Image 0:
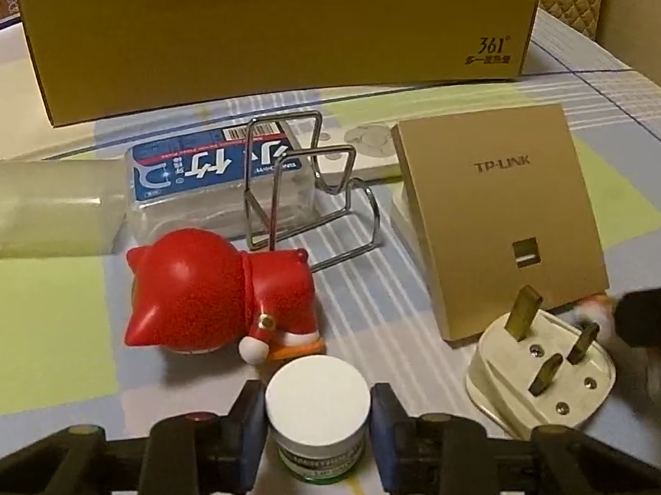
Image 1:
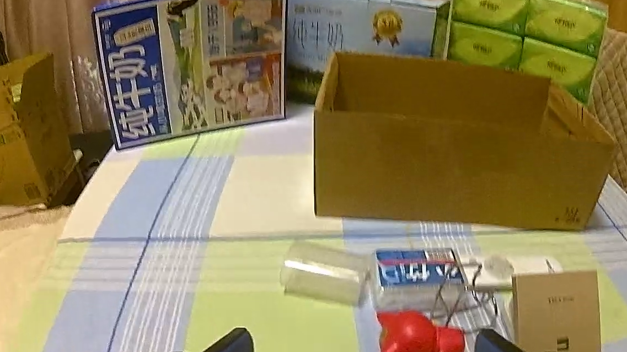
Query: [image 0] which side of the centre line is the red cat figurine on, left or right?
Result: left
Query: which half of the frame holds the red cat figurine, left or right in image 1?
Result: right
